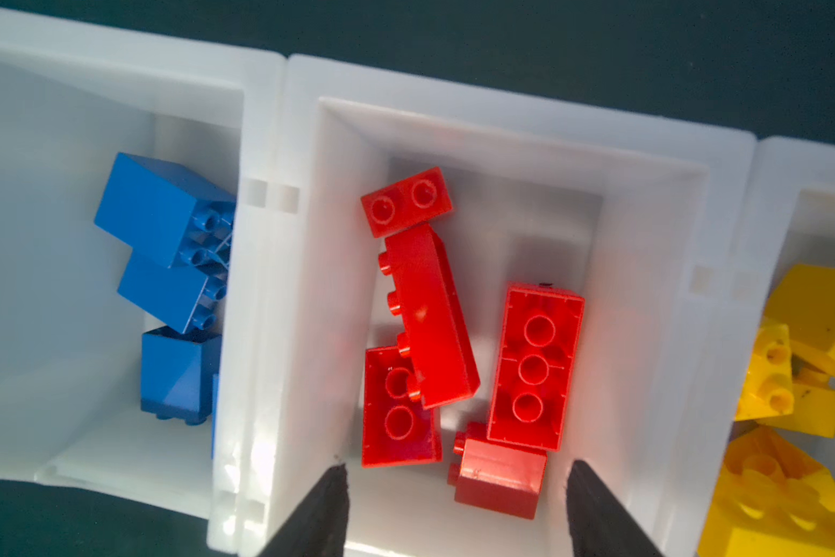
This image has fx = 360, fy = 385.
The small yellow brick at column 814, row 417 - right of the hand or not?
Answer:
yes
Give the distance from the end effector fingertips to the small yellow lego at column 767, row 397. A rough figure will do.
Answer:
~12 centimeters
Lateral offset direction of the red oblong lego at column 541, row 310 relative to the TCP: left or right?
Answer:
right
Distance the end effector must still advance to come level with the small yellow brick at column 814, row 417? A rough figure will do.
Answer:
~5 centimeters
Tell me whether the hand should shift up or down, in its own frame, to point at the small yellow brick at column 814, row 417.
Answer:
down
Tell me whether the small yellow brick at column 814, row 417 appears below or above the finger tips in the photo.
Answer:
above
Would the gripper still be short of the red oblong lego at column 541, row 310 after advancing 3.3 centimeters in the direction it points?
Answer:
yes
